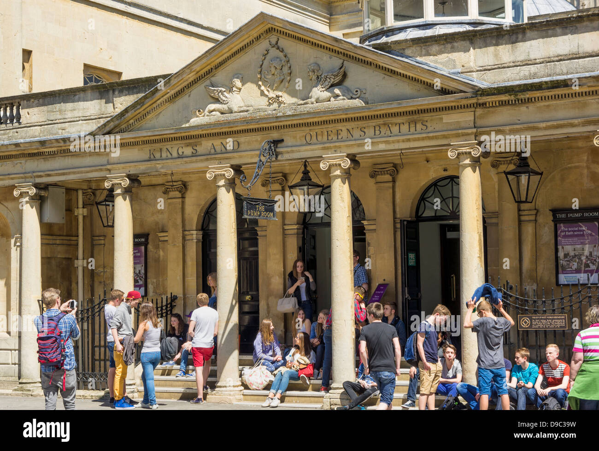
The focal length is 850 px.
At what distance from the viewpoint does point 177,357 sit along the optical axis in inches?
616

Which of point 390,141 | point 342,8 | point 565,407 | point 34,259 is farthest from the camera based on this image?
point 342,8

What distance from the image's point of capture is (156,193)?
19188 mm

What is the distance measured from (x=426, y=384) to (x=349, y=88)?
501 cm

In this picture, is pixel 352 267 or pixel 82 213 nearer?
pixel 352 267

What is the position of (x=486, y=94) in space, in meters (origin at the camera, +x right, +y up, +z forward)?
(2.81, 1.97, 12.79)

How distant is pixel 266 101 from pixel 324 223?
3.52m

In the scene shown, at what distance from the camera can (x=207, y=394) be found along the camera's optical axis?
14922mm

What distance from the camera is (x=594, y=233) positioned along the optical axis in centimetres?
1442

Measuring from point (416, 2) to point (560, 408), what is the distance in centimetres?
838

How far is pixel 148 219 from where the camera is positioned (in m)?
19.2

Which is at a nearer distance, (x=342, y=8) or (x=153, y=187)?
(x=153, y=187)

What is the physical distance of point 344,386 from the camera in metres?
12.6

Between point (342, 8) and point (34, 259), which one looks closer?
point (34, 259)

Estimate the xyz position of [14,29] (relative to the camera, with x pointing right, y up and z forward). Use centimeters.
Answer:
(-681, 468, 2038)

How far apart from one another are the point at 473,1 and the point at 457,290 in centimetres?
561

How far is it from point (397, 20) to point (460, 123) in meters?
4.25

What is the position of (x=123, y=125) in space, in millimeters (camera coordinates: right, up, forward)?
(-3306, 1884, 15992)

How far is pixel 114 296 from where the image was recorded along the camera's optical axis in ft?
46.6

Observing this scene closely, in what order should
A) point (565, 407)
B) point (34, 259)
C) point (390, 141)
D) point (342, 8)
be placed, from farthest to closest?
point (342, 8) → point (34, 259) → point (390, 141) → point (565, 407)

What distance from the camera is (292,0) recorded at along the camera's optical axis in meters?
27.4

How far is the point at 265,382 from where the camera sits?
14.7 meters

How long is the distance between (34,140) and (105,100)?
63.5 inches
